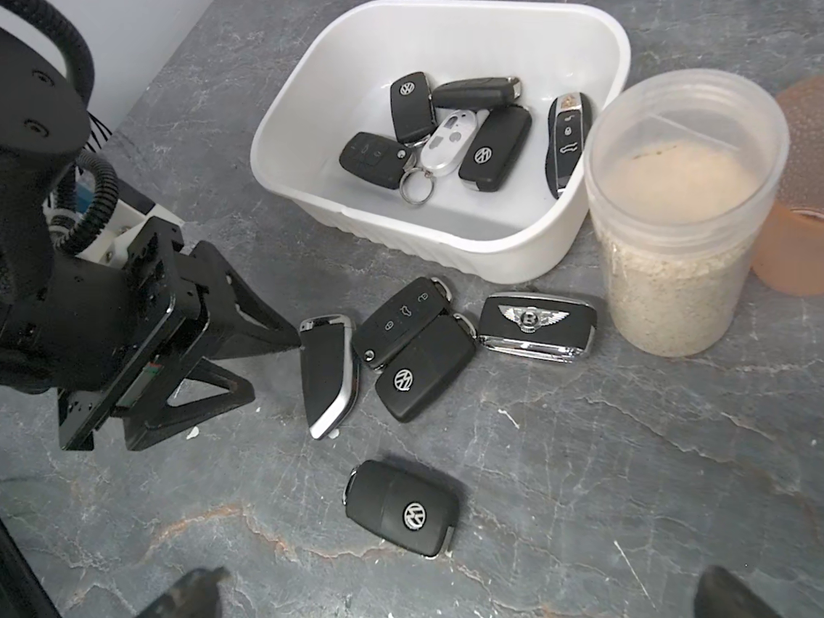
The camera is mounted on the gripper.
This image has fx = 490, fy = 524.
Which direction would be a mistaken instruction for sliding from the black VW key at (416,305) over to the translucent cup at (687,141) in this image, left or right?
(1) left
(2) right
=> 1
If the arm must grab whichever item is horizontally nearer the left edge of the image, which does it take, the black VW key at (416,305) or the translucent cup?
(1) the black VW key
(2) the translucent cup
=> 1
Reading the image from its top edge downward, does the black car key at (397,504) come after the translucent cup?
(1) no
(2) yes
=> 2
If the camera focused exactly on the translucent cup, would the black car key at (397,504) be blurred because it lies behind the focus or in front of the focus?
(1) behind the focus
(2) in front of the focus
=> 1
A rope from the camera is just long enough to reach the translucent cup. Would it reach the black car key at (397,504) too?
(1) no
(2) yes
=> 1
